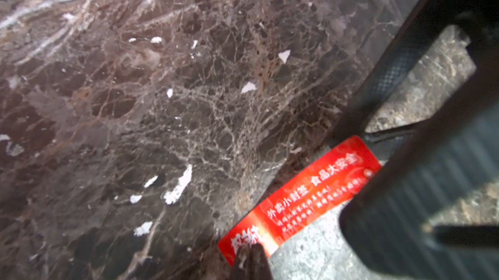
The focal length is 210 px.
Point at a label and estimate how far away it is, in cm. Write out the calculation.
Location: (310, 192)
Edges: (284, 185), (311, 222)
Size in the image = √((311 - 284)² + (222 - 185)²) = 46 px
Physical size ≈ 2.0 cm
Distance = focal length × physical size / size in the image = 210 × 2.0 / 46 = 9.1 cm
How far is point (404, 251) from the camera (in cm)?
4.3
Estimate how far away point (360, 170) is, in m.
0.090
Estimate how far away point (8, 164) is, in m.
0.093
